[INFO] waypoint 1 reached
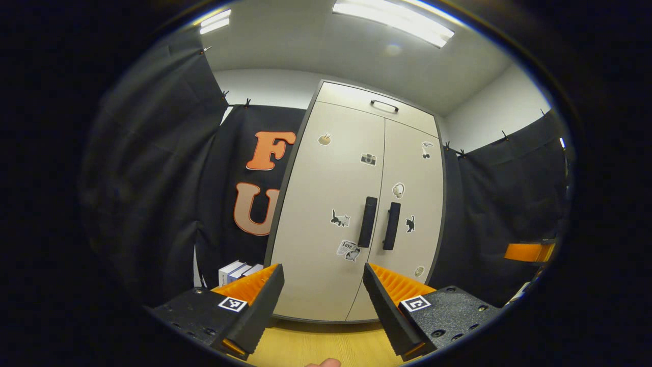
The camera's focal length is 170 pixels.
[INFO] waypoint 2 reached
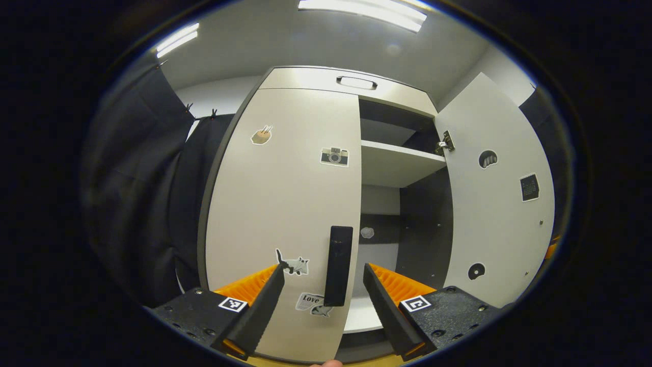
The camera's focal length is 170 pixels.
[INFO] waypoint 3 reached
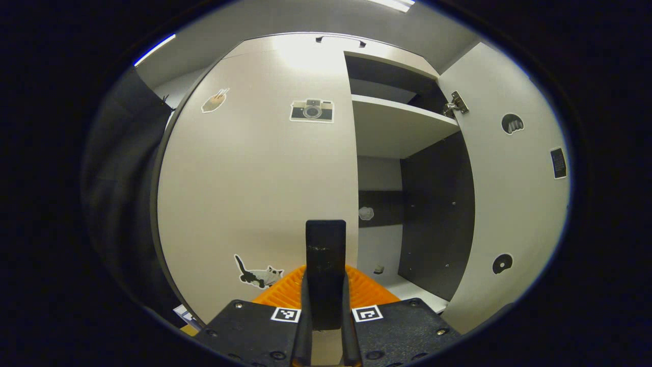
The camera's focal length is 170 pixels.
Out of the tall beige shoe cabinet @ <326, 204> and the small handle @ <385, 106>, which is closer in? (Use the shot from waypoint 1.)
Depth-wise, of the tall beige shoe cabinet @ <326, 204> and the small handle @ <385, 106>, the nearer is the tall beige shoe cabinet.
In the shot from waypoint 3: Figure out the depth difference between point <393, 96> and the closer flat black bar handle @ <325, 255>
Seen from the camera, point <393, 96> lies further off than the flat black bar handle @ <325, 255> by about 25.2cm.
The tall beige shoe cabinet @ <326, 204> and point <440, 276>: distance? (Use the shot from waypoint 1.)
The actual distance between the tall beige shoe cabinet @ <326, 204> and point <440, 276> is close to 107.9cm.
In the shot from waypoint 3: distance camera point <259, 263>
The z-distance from the camera to point <259, 263> is 14.0cm.
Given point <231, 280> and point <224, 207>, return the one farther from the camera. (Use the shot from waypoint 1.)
Comparing point <231, 280> with point <224, 207>, the object at greater depth is point <224, 207>.
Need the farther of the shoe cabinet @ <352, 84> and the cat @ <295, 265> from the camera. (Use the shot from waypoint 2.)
Of the shoe cabinet @ <352, 84> and the cat @ <295, 265>, the camera is farther from the shoe cabinet.
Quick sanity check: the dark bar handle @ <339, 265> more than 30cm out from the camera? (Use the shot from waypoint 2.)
nope
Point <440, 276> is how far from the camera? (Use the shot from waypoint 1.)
Looking through the camera, point <440, 276> is about 73.7cm away.
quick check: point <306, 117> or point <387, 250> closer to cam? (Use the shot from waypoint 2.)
Of point <387, 250> and point <306, 117>, the one nearer the lens is point <306, 117>.
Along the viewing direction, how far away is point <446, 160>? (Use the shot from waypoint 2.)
The depth of point <446, 160> is 30.6cm.
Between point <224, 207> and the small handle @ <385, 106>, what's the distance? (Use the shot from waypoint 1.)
distance from point <224, 207> to the small handle @ <385, 106> is roughly 98.4cm
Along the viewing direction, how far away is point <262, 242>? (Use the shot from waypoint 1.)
The camera is separated from point <262, 242> by 78.1cm.
